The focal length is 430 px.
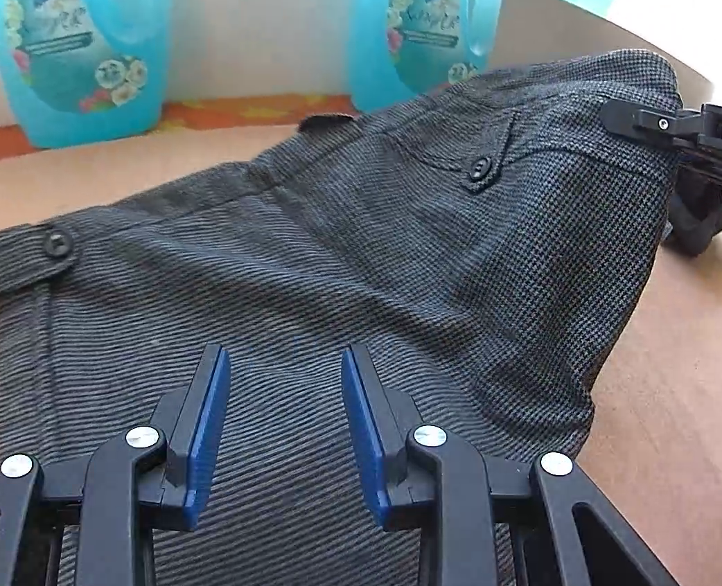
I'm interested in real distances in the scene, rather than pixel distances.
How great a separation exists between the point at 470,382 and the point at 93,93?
13.73 inches

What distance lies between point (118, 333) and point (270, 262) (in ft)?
0.276

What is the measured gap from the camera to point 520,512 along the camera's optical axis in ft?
0.242

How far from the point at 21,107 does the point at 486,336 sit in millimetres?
394

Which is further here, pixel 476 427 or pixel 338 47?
pixel 338 47

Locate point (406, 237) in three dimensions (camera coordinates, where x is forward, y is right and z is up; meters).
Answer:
(0.229, 0.025, 0.029)

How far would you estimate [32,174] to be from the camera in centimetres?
25.7

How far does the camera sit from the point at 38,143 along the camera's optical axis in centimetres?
28.4

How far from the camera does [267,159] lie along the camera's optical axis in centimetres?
25.3

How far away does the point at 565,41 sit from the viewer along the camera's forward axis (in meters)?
0.471

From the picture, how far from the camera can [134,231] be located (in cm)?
19.6

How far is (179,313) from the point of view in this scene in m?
0.181

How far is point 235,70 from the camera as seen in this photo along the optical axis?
1.234ft

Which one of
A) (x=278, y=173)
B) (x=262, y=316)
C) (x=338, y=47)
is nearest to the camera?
(x=262, y=316)

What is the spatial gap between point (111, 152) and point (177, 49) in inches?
5.14

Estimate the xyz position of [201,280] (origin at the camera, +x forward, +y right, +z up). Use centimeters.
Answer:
(19.0, -7.4, 0.5)

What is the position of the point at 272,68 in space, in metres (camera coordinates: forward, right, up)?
(0.388, -0.085, 0.231)

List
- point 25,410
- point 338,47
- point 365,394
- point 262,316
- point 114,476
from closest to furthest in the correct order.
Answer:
point 114,476
point 365,394
point 25,410
point 262,316
point 338,47

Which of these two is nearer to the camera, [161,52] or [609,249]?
[609,249]

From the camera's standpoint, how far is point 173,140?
1.051 feet

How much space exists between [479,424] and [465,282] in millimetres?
65

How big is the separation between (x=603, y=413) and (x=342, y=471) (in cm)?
16.8

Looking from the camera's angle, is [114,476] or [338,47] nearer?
[114,476]
